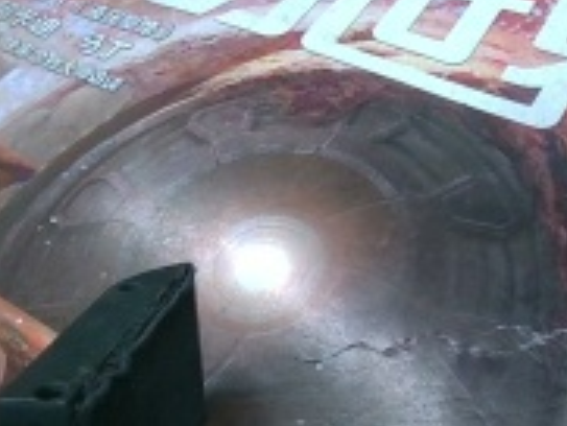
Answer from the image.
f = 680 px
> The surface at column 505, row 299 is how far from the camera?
Depth: 4.0 in.
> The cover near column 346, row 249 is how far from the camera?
Depth: 4.5 in.
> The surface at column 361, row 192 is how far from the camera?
Depth: 4.7 in.
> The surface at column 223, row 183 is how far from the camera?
Depth: 5.0 in.
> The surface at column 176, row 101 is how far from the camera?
Depth: 5.6 in.
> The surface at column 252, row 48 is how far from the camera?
Depth: 5.9 in.
